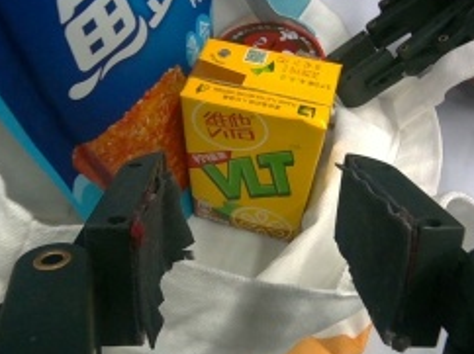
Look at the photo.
Measured across, the yellow carton at (257, 94) comes to 6cm.
In camera coordinates, the yellow carton at (257, 94) has a depth of 18cm.
